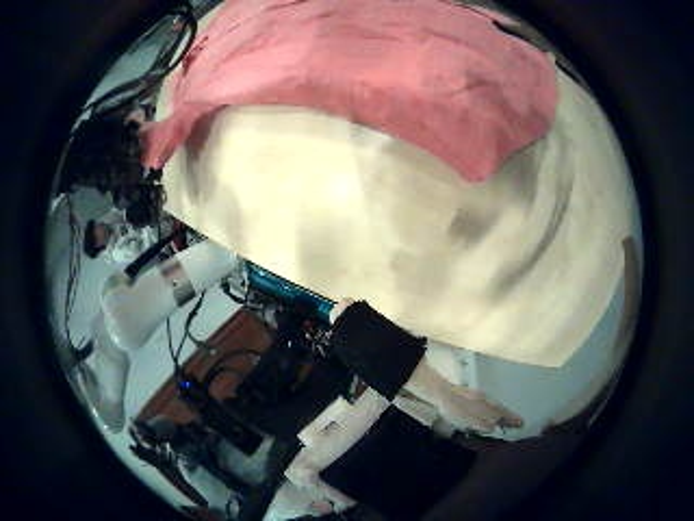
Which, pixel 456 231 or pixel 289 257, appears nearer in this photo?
pixel 456 231

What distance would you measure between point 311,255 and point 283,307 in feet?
0.69

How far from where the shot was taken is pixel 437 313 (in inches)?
6.33

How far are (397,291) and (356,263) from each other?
0.05 m

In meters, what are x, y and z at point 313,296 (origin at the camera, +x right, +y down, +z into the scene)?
(-0.054, 0.075, 0.300)

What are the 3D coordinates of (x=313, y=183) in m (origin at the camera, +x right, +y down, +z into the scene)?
(-0.028, -0.071, 0.149)

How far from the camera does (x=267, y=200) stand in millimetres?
179

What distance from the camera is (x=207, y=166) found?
0.636 ft

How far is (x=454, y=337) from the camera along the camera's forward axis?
165 mm

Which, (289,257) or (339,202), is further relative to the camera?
(289,257)

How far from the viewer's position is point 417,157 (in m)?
0.11

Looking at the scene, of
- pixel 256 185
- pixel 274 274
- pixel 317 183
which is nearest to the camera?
pixel 317 183

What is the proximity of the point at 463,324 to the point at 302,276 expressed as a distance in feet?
0.68

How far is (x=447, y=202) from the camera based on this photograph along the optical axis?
113 millimetres

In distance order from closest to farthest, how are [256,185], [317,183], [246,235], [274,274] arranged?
[317,183], [256,185], [246,235], [274,274]

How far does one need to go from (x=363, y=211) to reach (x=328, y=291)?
113mm

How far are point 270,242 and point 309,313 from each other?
0.586 ft

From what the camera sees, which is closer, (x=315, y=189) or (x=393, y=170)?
(x=393, y=170)

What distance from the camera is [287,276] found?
0.23 meters

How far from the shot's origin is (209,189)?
0.21 metres

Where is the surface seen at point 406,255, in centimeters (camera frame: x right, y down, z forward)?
(6.1, -0.1, 14.7)

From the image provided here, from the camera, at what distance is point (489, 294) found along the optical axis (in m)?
0.13

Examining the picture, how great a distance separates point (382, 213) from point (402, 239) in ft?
0.10
